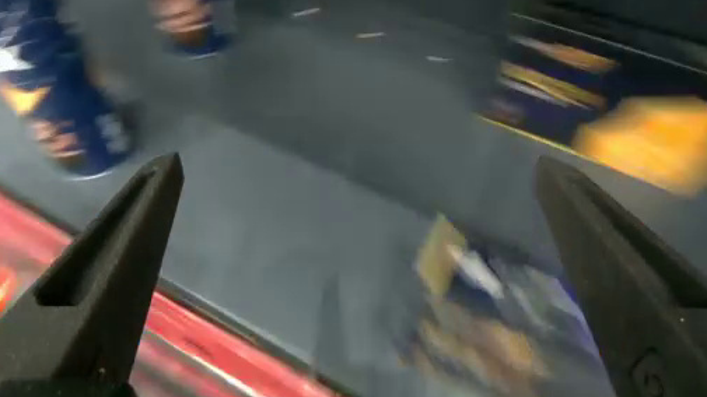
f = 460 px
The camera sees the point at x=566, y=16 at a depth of 11.5 inches.
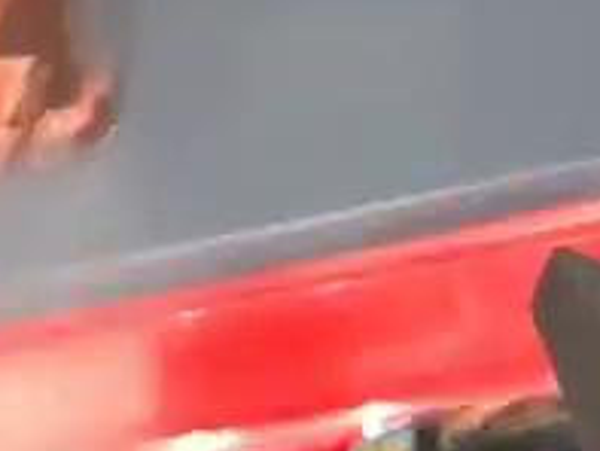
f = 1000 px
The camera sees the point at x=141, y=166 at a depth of 9.2 inches.
